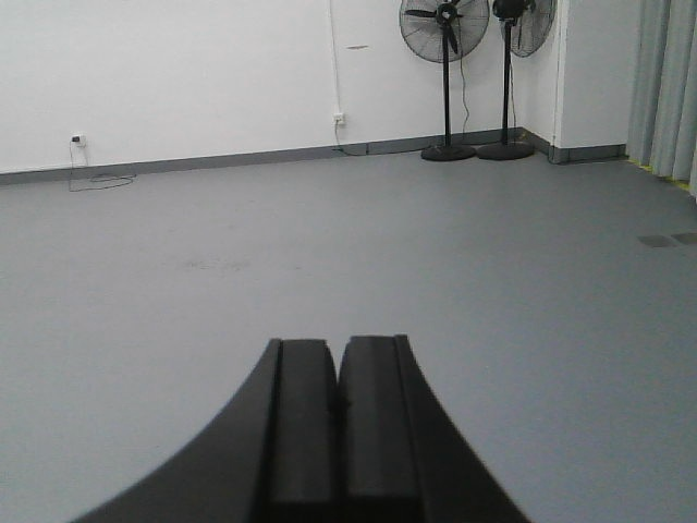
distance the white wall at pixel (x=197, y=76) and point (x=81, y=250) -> 5.7 ft
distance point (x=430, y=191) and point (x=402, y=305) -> 4.4 ft
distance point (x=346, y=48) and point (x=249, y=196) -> 4.4 ft
